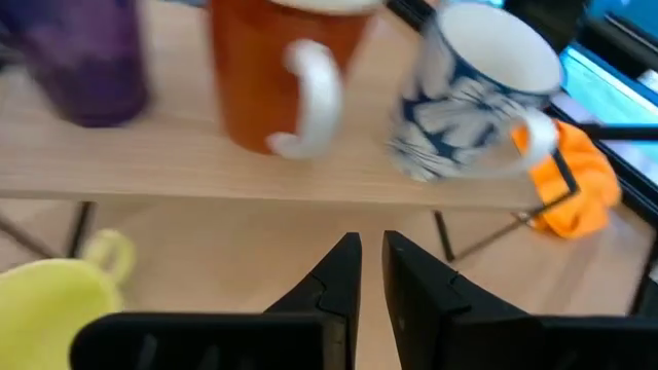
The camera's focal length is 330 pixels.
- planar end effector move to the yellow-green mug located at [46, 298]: left: 21 cm / down: 9 cm
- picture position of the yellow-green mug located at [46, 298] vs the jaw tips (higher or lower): lower
